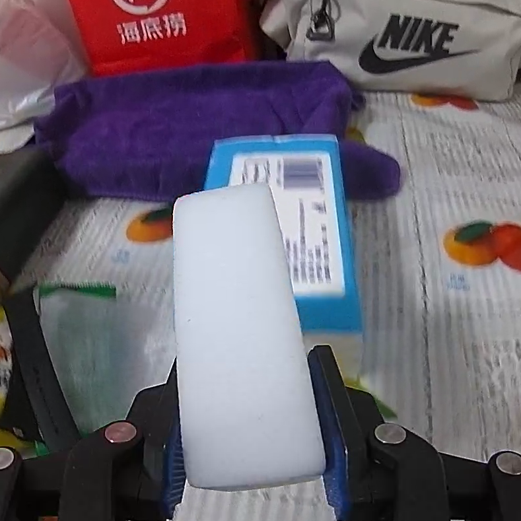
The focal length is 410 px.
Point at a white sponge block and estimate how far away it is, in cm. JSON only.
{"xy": [248, 413], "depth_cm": 8.2}
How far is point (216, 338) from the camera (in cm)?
9.2
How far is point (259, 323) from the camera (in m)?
0.094
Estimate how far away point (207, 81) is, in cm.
46.4
